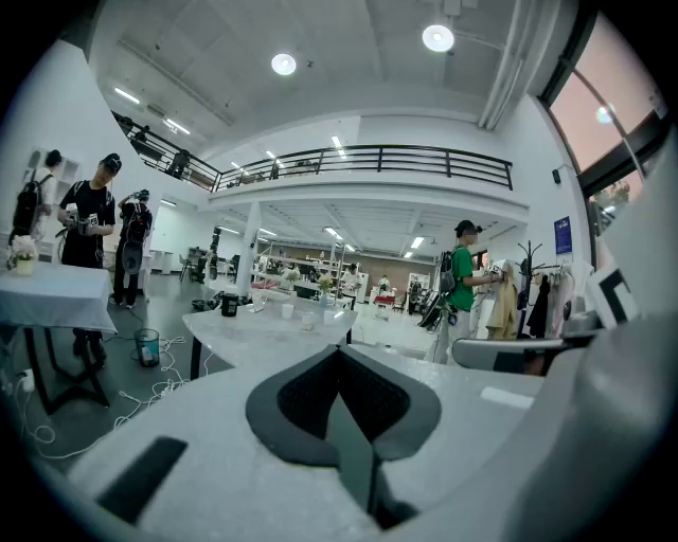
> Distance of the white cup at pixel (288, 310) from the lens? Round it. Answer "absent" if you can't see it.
roughly 3 feet
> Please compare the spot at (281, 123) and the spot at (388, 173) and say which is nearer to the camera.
the spot at (388, 173)
